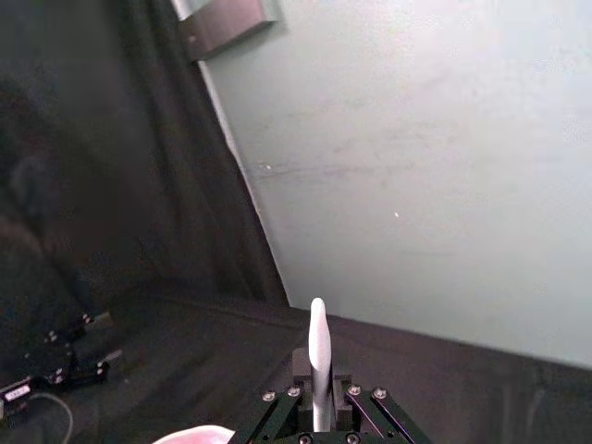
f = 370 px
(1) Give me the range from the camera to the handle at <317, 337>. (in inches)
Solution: 5.6
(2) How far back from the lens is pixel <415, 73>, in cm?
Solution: 60.6
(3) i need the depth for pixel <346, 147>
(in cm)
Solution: 75.6
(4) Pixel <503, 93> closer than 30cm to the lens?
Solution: no
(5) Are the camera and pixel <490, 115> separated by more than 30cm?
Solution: yes
